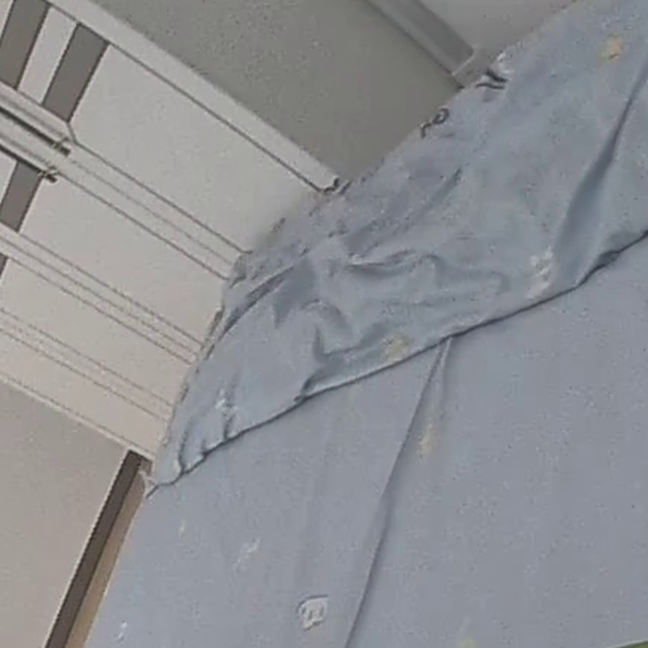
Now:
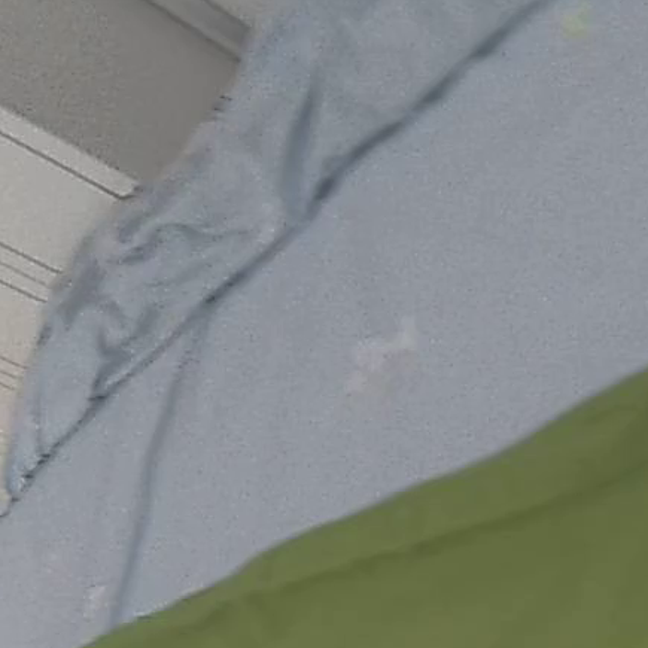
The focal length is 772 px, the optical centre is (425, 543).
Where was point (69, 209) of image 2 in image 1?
[263, 191]
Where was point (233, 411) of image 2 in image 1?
[500, 466]
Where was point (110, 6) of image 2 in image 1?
out of view
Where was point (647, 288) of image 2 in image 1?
out of view
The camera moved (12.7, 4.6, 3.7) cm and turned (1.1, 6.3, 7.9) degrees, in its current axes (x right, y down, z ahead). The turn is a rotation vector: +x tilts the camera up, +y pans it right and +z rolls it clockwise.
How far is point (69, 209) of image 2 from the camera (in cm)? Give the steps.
Match in image 1: (263, 191)
Lens distortion: too large to triangulate
Estimated depth: about 131.6 cm
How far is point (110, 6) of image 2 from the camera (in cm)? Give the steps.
Match in image 1: out of view, so can't triangulate
Estimated depth: about 130.8 cm
